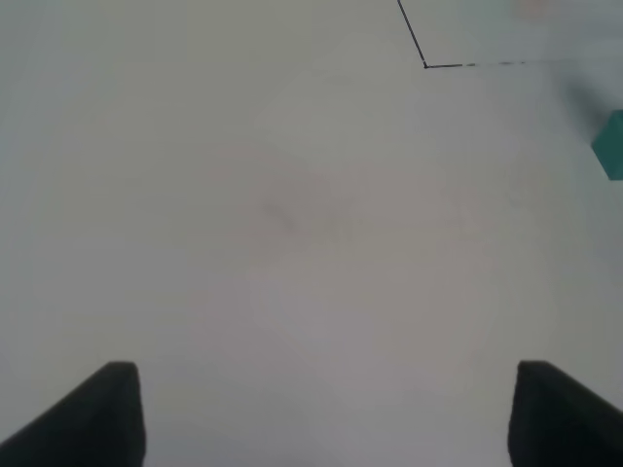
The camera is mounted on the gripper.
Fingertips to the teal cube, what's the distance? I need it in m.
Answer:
0.421 m
